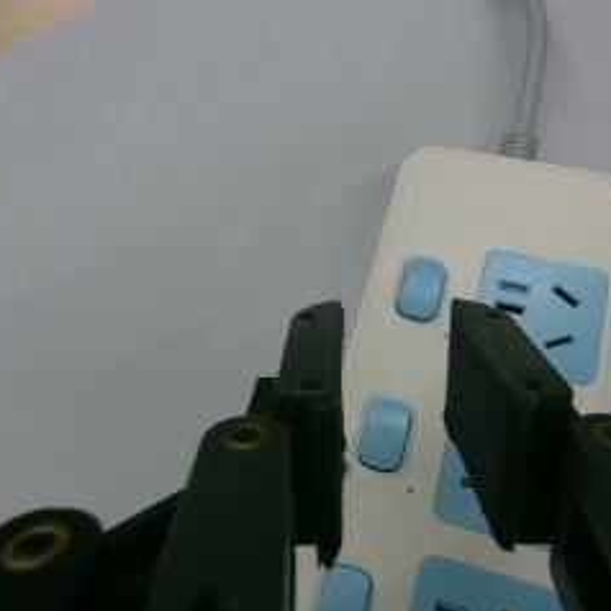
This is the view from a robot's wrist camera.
true length of the blue switch at (383, 432) (centimetres) = 1.8
the blue switch at (383, 432) width estimate (centimetres) = 1.2
true distance the blue switch at (383, 432) to the strip at (507, 258) (centimetres) = 6.1
